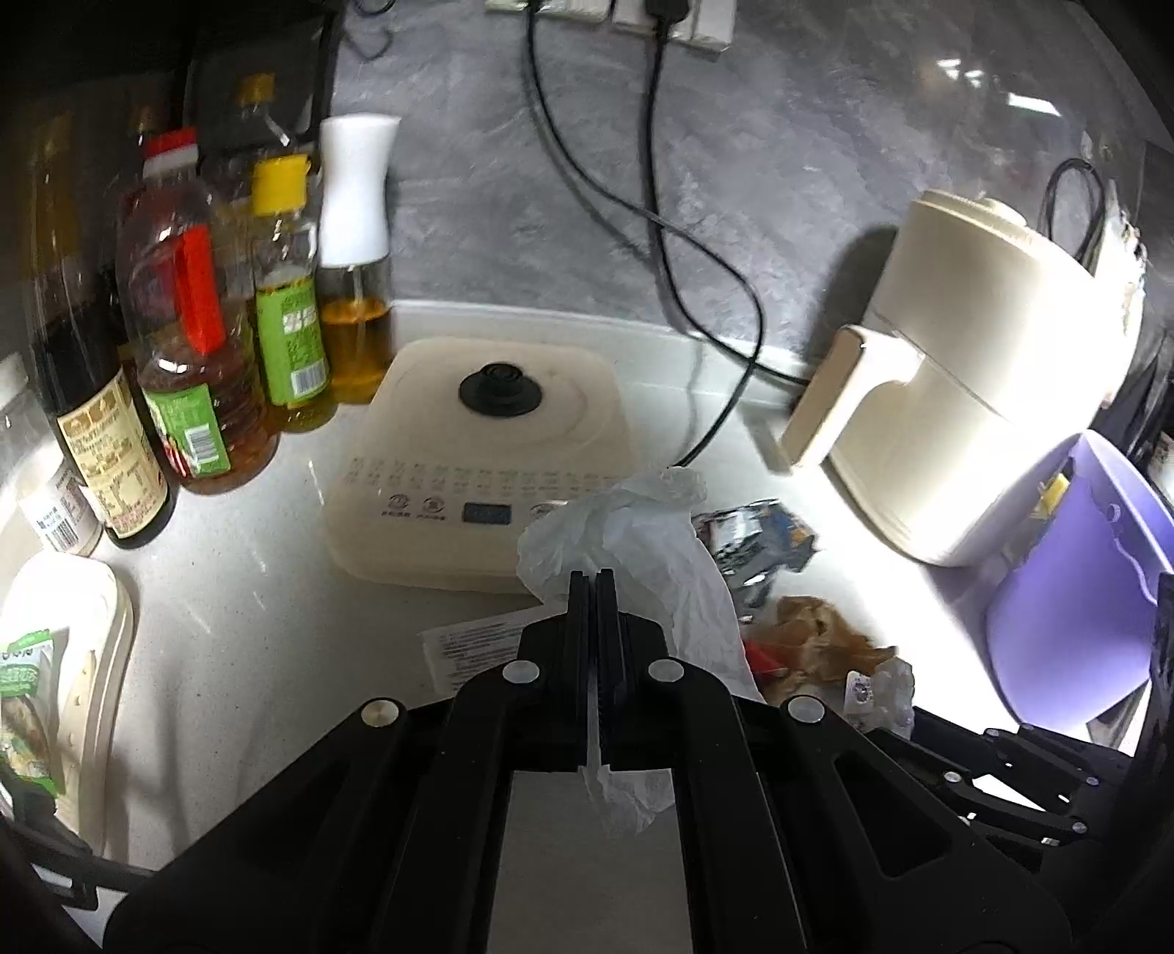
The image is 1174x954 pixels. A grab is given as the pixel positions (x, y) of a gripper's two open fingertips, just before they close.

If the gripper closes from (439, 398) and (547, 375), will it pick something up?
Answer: Yes

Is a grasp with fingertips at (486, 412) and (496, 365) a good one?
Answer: Yes

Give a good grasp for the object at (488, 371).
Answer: [[476, 360], [519, 420]]

